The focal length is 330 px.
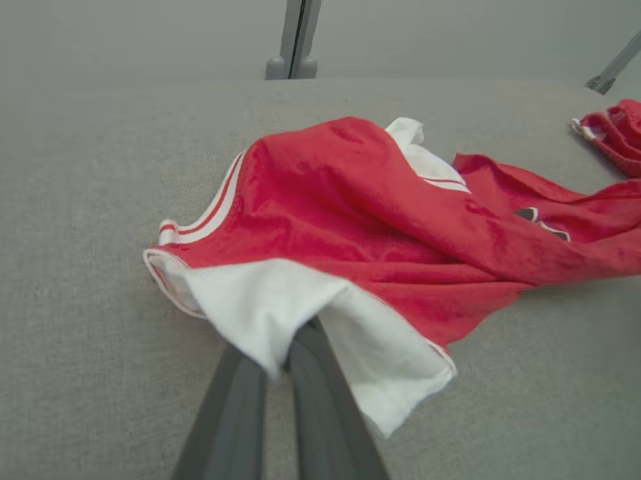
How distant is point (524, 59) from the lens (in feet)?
2.912

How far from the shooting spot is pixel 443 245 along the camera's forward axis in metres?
0.222

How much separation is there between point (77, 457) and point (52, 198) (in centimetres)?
17.5

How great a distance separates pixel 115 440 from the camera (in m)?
0.147

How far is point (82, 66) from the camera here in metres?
0.522

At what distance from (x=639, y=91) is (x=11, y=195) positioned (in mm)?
1598

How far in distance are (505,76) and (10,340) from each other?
3.669ft

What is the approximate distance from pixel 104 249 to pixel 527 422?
0.297 m

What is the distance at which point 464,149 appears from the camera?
362 millimetres

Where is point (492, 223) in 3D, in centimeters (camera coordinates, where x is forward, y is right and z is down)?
(23.9, 11.8, -1.1)

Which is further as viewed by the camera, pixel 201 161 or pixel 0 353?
pixel 201 161

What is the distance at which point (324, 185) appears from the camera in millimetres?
222

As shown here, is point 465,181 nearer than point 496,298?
No

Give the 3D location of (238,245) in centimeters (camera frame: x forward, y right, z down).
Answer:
(21.5, -5.6, 0.4)

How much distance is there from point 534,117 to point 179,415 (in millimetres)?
530

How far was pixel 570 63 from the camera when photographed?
95.1 centimetres

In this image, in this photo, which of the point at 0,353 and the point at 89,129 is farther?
the point at 89,129

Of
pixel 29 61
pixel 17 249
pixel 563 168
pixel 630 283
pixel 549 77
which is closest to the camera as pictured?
pixel 17 249

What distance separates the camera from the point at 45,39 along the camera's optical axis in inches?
18.52

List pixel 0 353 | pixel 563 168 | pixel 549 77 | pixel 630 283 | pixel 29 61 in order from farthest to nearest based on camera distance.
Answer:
pixel 549 77 > pixel 29 61 > pixel 563 168 > pixel 630 283 > pixel 0 353

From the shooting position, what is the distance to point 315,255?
0.220 m

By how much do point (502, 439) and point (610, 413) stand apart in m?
0.095

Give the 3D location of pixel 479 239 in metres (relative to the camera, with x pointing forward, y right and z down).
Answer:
(0.230, 0.105, 0.000)
